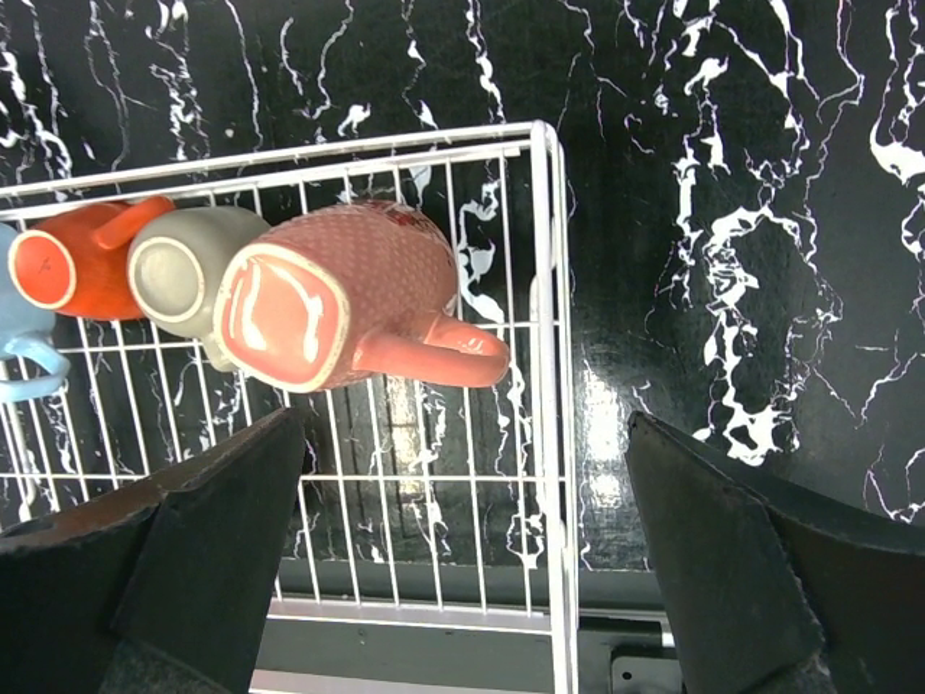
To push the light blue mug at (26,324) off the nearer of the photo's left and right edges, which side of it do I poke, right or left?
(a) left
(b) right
b
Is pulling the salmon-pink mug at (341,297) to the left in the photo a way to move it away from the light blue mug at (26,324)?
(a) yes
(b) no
b
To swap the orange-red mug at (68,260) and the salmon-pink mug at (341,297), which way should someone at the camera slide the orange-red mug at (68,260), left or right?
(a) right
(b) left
a
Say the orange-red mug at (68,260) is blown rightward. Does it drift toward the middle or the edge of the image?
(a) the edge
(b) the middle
b
